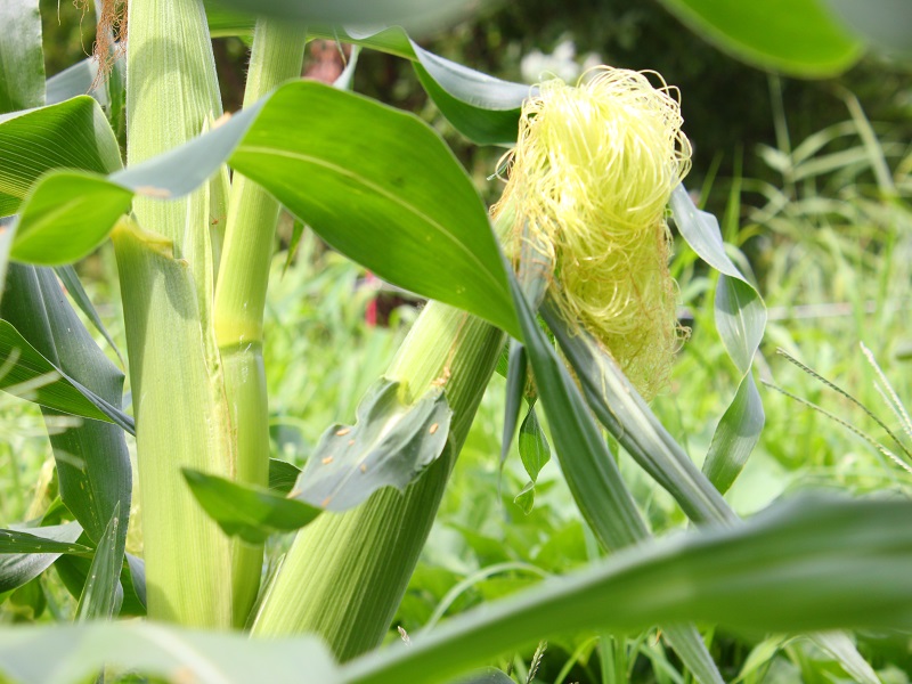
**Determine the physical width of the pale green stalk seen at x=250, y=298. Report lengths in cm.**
1.9 cm

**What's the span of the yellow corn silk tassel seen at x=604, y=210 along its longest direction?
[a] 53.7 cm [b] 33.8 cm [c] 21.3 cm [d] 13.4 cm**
[d] 13.4 cm

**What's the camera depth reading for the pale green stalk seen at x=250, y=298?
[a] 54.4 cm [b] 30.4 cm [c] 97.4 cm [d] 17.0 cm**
[a] 54.4 cm

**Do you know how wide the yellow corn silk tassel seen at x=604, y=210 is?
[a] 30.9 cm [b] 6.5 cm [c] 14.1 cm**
[b] 6.5 cm

